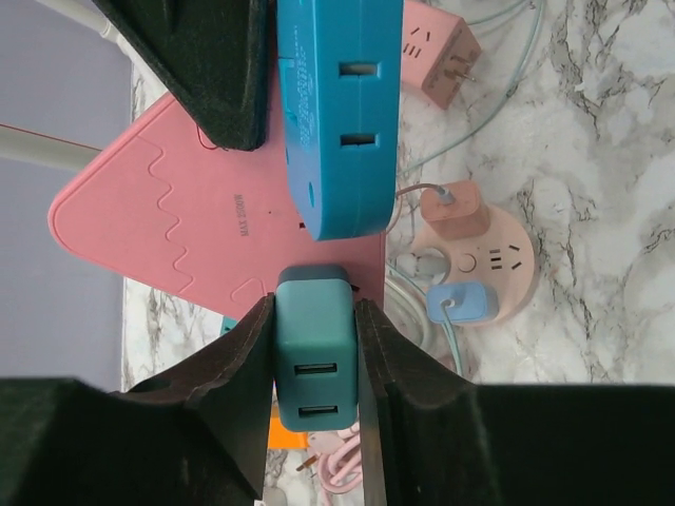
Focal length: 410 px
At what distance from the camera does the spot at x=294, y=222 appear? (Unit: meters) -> 0.145
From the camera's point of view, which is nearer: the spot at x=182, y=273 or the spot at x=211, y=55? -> spot at x=211, y=55
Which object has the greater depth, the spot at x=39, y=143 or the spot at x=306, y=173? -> spot at x=39, y=143
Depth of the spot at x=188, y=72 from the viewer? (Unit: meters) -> 0.111
